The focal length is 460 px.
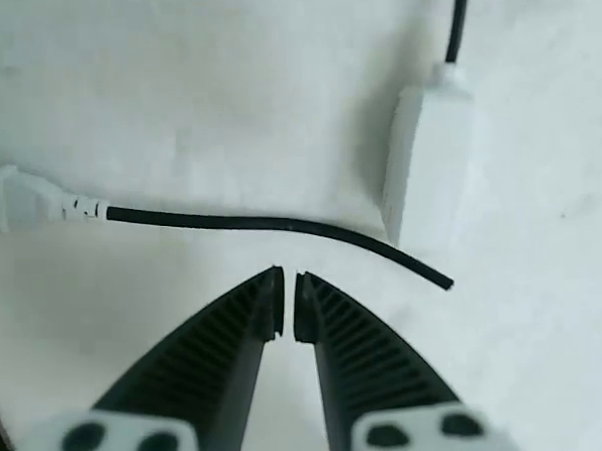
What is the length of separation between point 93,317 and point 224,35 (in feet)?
0.420

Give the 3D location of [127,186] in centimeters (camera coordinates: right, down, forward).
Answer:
(-6.5, -1.5, 17.1)

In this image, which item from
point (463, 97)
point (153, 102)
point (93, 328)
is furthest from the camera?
point (93, 328)

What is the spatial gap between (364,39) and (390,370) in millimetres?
104

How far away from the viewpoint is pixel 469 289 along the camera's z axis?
183 millimetres

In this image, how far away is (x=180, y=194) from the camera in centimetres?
17.1

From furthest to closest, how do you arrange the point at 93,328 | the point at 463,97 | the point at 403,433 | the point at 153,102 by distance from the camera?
1. the point at 93,328
2. the point at 153,102
3. the point at 463,97
4. the point at 403,433

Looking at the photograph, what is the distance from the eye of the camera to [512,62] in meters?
0.147

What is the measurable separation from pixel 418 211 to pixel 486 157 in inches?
1.53

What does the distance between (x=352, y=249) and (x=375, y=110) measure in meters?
0.054

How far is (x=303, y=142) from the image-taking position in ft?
0.529

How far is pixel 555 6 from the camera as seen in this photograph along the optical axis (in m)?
0.141

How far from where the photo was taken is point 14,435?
22.7cm

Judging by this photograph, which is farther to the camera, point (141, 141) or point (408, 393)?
point (141, 141)

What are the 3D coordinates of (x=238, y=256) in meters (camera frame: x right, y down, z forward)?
(-0.025, 0.012, 0.181)

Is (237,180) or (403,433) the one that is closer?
(403,433)

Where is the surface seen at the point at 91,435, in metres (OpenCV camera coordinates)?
(-0.033, 0.033, 0.073)

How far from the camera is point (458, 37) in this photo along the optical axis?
0.458 ft

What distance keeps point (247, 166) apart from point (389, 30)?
0.215 ft

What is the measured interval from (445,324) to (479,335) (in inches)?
0.60

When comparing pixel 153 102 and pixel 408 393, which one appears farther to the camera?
pixel 153 102

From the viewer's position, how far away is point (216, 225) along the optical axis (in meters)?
0.173

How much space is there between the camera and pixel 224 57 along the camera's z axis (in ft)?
0.495
